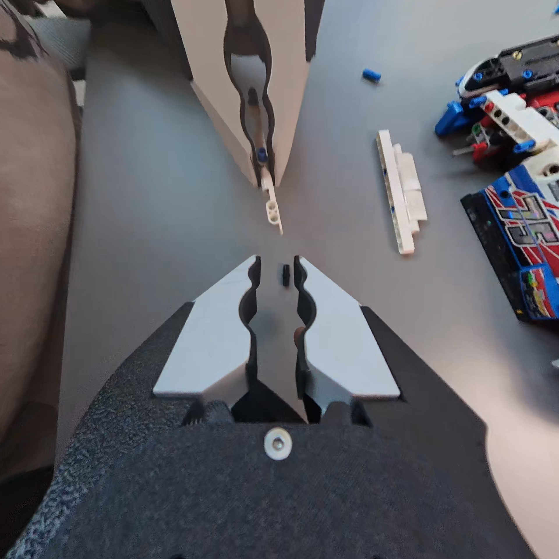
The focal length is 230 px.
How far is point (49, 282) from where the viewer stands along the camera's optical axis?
0.570 ft

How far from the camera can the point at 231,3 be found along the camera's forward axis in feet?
0.424

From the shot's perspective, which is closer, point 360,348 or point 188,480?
point 188,480

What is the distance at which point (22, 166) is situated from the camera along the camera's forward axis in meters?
0.158

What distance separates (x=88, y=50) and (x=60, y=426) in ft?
1.061

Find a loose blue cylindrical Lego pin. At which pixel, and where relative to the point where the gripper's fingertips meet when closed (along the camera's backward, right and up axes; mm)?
[371,75], offset (-46, 78, 159)

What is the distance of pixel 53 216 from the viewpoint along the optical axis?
0.172 meters

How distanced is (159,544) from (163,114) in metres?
0.264

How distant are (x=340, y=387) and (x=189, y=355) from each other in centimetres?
4.6

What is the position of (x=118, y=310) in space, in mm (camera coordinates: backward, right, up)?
(-176, -121, -23)

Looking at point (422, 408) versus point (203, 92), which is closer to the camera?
point (422, 408)

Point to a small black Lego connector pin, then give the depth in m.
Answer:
[285,274], 0.173 m

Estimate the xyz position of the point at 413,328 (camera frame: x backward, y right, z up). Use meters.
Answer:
(-0.167, 0.096, -0.035)

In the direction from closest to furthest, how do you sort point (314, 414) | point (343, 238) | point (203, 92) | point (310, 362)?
point (310, 362), point (203, 92), point (314, 414), point (343, 238)

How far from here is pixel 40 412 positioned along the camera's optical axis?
0.647 ft

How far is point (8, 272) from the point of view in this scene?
150 mm

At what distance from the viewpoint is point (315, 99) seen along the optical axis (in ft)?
0.666

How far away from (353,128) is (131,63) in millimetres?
212

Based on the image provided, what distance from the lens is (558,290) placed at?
0.144 metres
